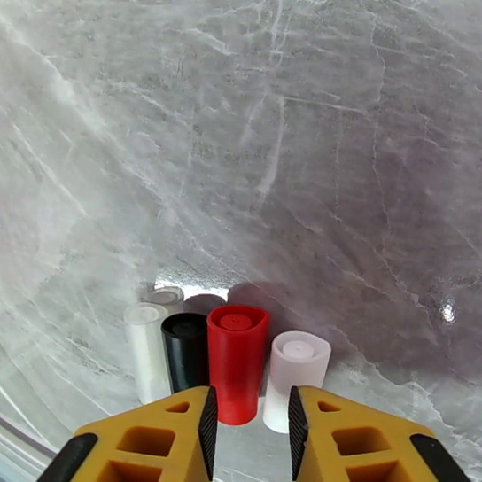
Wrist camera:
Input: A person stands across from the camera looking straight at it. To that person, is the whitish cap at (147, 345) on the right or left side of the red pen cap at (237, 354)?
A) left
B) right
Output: B) right
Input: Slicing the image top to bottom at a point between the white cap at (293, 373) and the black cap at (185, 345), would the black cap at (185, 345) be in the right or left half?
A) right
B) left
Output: B) left
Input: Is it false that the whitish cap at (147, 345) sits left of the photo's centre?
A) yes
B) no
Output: B) no
